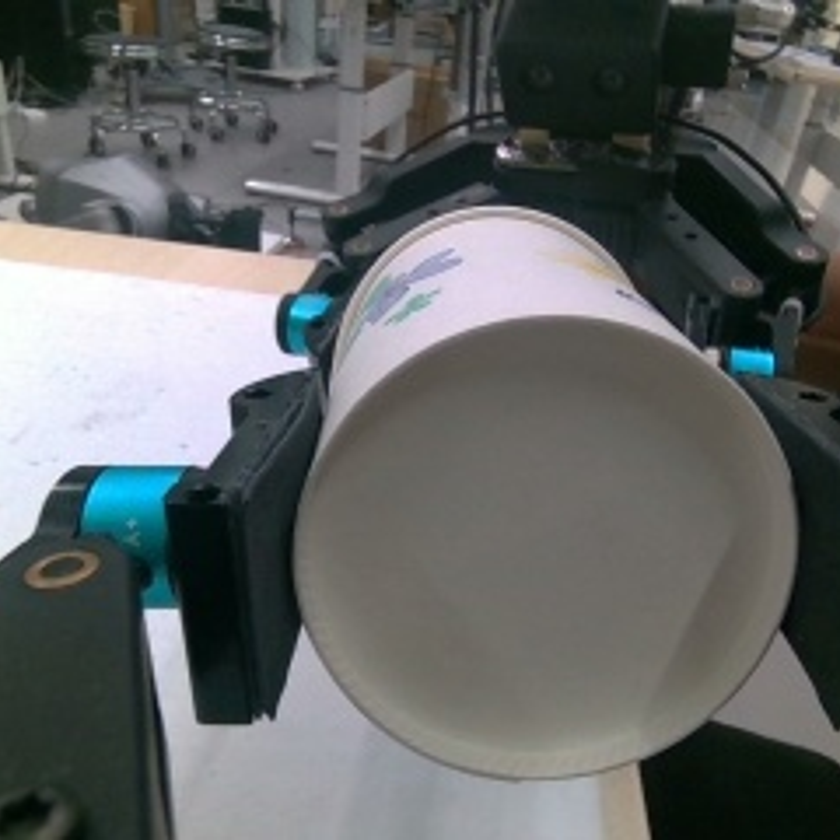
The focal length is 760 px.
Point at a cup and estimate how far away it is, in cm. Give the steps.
Location: (540, 526)
Edges: (342, 684), (691, 344)
Apparent span = √((691 - 342)² + (684 - 344)²) = 487 px
Actual span ≈ 5.2 cm
Depth = focal length × actual span / apparent span = 760 × 5.2 / 487 = 8.1 cm
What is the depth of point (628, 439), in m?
0.080
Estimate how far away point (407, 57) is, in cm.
326.1
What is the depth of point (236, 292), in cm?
47.5
